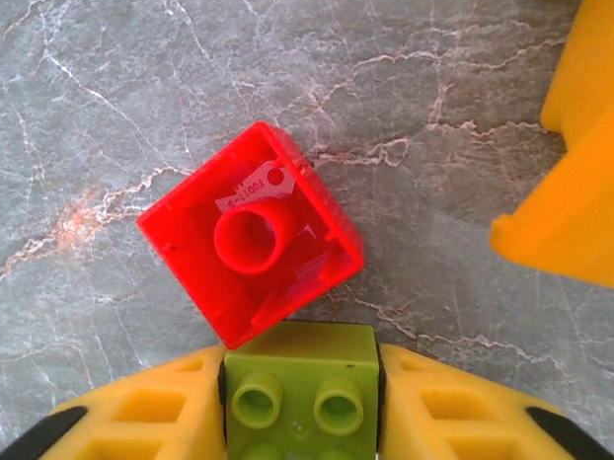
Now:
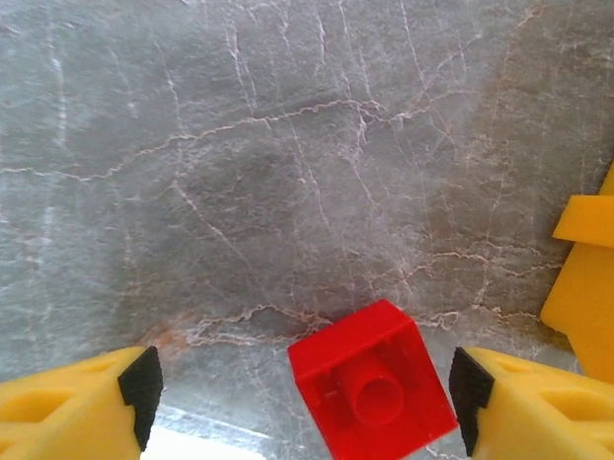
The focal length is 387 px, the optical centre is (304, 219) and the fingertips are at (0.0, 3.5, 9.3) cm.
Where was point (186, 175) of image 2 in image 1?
[54, 40]
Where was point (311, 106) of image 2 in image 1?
out of view
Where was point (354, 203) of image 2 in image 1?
[235, 23]
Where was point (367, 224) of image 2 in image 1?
[256, 45]
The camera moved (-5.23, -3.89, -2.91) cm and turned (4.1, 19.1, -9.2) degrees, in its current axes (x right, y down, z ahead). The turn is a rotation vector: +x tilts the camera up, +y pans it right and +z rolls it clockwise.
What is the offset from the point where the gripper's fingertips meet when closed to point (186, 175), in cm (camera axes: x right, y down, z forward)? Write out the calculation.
Same point in image 1: (54, 40)
Lens distortion: small
With the camera's turn undone = (54, 40) rotated by (-4.1, -19.1, 9.2) degrees = (-126, -39)
Parallax in x = -126 - 186 = -312 px
Pixels from centre = -126 - 304 = -430 px
Depth = (focal length × move right - pixels from centre × move ahead) / parallax = (387 × (-5.23) - (-430) × (-2.91)) / (-312) = (-2024.01 - 1251.3) / (-312) = -3275.31 / (-312) = 10.5 cm
Right of the camera = (x - centre x) × depth / focal length = (186 - 304) × 10.5 / 387 = -3.2 cm
Down from the camera = (y - centre y) × depth / focal length = (175 - 219) × 10.5 / 387 = -1.2 cm
Offset = (right, down, depth) - fingertips = (-3.2, -1.2, 10.5) - (0.0, 3.5, 9.3) = (-3.2, -4.7, 1.2) cm
Between the fingers? no
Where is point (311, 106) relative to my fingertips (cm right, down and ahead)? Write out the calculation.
Same point in image 1: out of view, so can't triangulate
Estimated depth ≈ 10.8 cm
Right of the camera = (x - centre x) × depth / focal length = (311 - 304) × 10.8 / 387 = 0.2 cm
Down from the camera = (y - centre y) × depth / focal length = (106 - 219) × 10.8 / 387 = -3.2 cm
Offset = (right, down, depth) - fingertips = (0.2, -3.2, 10.8) - (0.0, 3.5, 9.3) = (0.2, -6.7, 1.5) cm
Between the fingers? no
